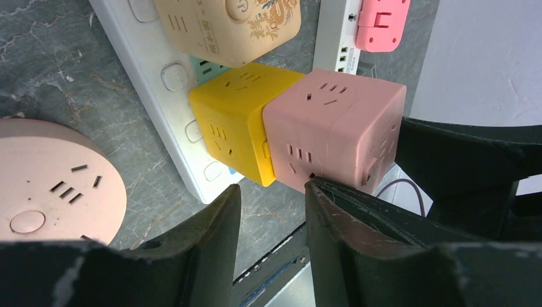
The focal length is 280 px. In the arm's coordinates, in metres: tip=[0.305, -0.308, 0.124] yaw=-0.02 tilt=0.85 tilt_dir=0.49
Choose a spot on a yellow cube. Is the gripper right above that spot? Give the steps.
Yellow cube: at (236, 121)
Spot straight below the gripper: (190, 141)
Gap right in the picture ≈ 0.005 m
Gap up in the picture ≈ 0.027 m
Picture right, in the arm's axes = (cos(yaw), sin(yaw)) = (cos(-0.02), sin(-0.02)) = (1.000, -0.020)
Picture up, in the arm's axes = (-sin(yaw), cos(yaw)) = (0.020, 1.000)
Move = gap right × picture right + gap up × picture up = 0.005 × (1.000, -0.020) + 0.027 × (0.020, 1.000) = (0.006, 0.027) m
Goal = tip + move = (0.305, -0.308) + (0.006, 0.027) = (0.311, -0.281) m
Distance to move = √(0.006² + 0.027²) = 0.028 m
Lined up (within 0.02 m)? 0.028 ≥ 0.02, so no
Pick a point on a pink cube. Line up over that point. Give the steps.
Pink cube: at (332, 134)
Spot straight below the gripper: (190, 141)
Gap right in the picture ≈ 0.017 m
Gap up in the picture ≈ 0.033 m
Picture right, in the arm's axes = (cos(yaw), sin(yaw)) = (cos(-0.02), sin(-0.02)) = (1.000, -0.020)
Picture up, in the arm's axes = (-sin(yaw), cos(yaw)) = (0.020, 1.000)
Move = gap right × picture right + gap up × picture up = 0.017 × (1.000, -0.020) + 0.033 × (0.020, 1.000) = (0.018, 0.033) m
Goal = tip + move = (0.305, -0.308) + (0.018, 0.033) = (0.323, -0.275) m
Distance to move = √(0.018² + 0.033²) = 0.038 m
Lined up before moving (within 0.02 m)? 0.038 ≥ 0.02, so no
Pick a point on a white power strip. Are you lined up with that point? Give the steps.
White power strip: at (153, 70)
Spot straight below the gripper: (190, 141)
Gap right in the picture ≈ -0.017 m
Gap up in the picture ≈ 0.053 m
Picture right, in the arm's axes = (cos(yaw), sin(yaw)) = (cos(-0.02), sin(-0.02)) = (1.000, -0.020)
Picture up, in the arm's axes = (-sin(yaw), cos(yaw)) = (0.020, 1.000)
Move = gap right × picture right + gap up × picture up = -0.017 × (1.000, -0.020) + 0.053 × (0.020, 1.000) = (-0.016, 0.053) m
Goal = tip + move = (0.305, -0.308) + (-0.016, 0.053) = (0.289, -0.255) m
Distance to move = √((-0.016)² + 0.053²) = 0.055 m
Lined up (within 0.02 m)? 0.055 ≥ 0.02, so no
